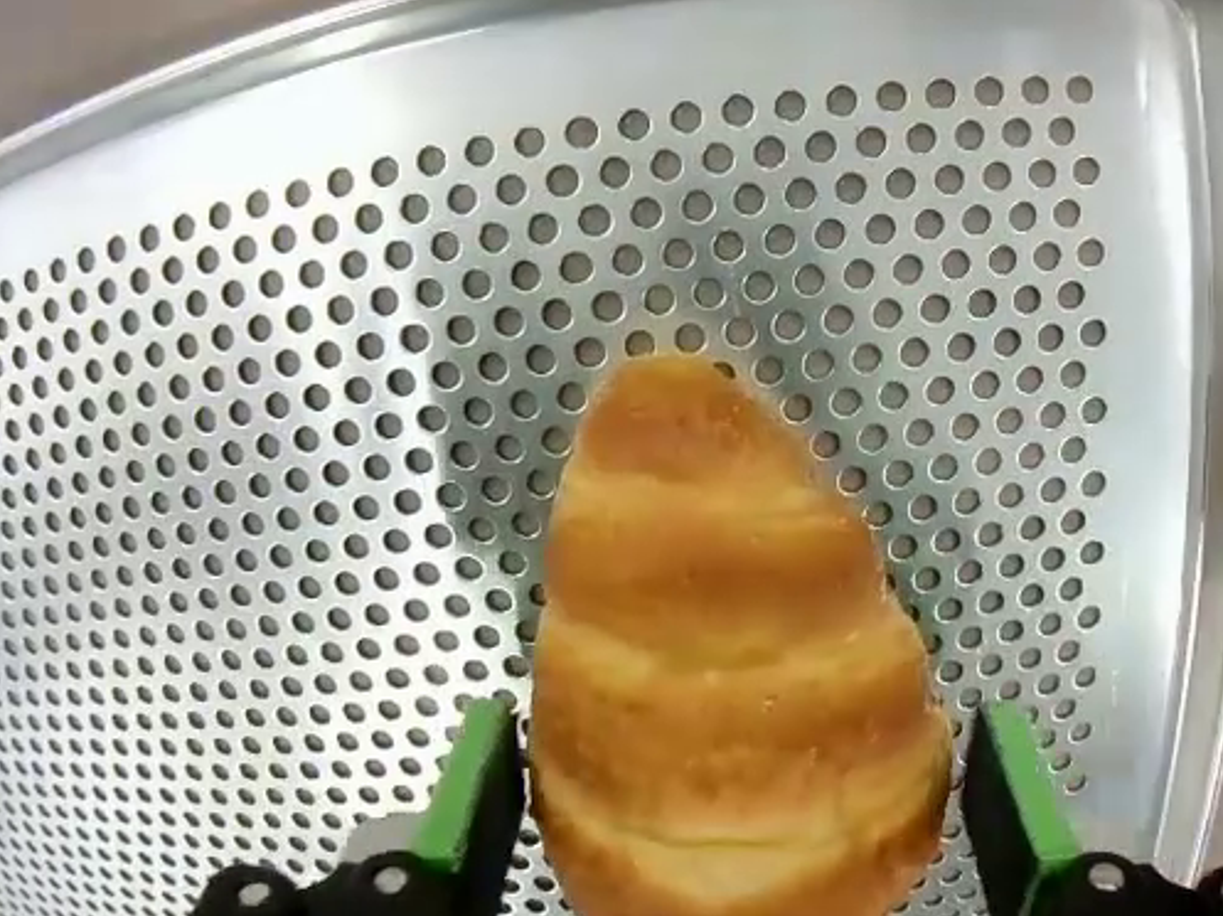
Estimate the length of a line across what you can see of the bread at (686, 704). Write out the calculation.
Actual span ≈ 5.7 cm
Edge pixels: (532, 704), (933, 704)
Apparent span = 933 - 532 = 401 px
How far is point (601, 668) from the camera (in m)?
0.114
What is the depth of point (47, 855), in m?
0.177
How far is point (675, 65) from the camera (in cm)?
12.7
